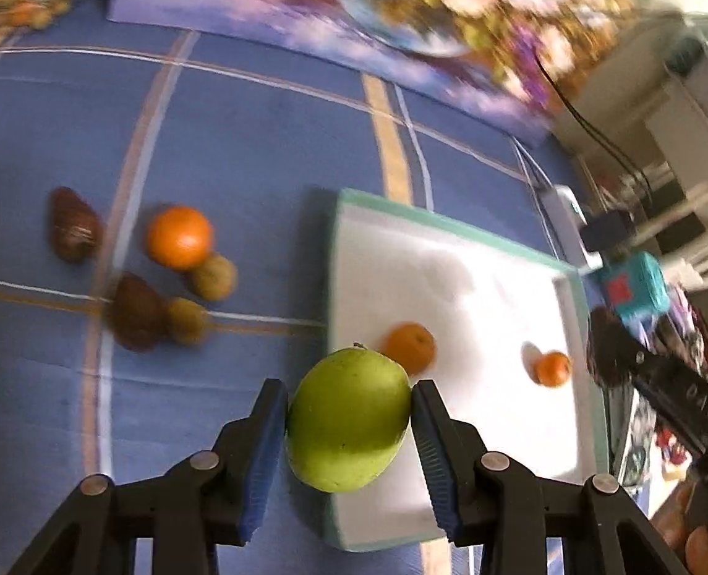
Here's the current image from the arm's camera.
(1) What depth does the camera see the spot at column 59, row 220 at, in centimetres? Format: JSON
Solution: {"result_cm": 16.6}
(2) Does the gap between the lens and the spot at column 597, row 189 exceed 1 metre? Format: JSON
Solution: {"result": false}
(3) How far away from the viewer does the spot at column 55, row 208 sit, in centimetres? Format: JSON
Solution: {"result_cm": 17.1}
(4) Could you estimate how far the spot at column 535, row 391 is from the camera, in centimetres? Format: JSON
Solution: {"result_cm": 31.3}
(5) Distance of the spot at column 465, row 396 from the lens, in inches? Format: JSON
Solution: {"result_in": 10.8}
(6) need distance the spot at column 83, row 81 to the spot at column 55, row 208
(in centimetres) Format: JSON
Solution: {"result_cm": 14.3}
